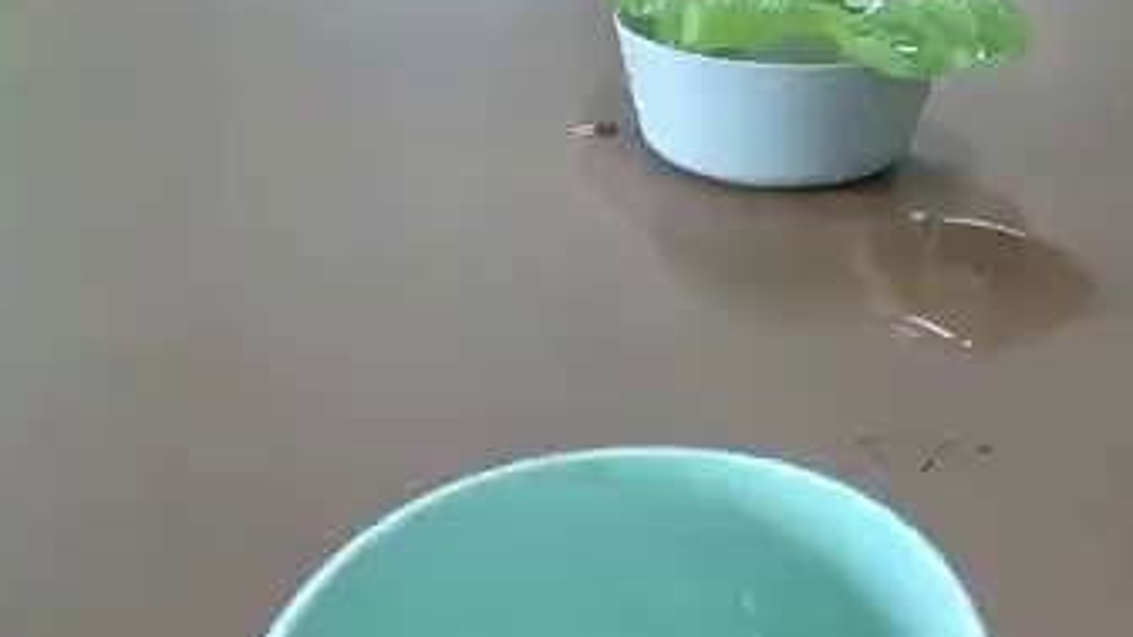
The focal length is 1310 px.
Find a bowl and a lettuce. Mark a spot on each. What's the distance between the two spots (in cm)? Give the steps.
Bowl: at (740, 123), depth ~ 42.8 cm
Lettuce: at (783, 5), depth ~ 41.5 cm
Gap across the image ~ 3.7 cm
Depth gap = 42.8 - 41.5 = 1.3 cm
Straight-line distance = sqrt(gap across the image**2 + depth gap**2) = sqrt(3.7**2 + 1.3**2) = 3.9 cm
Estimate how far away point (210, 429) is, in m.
0.307
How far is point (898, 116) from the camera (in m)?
0.445
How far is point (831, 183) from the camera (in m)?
0.452
